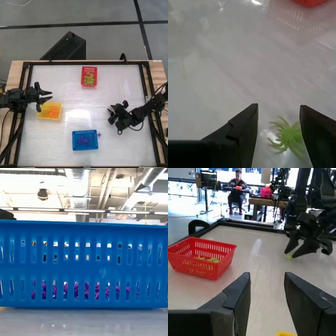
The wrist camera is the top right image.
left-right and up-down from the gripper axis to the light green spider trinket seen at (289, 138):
right by 0 in; down by 1 in
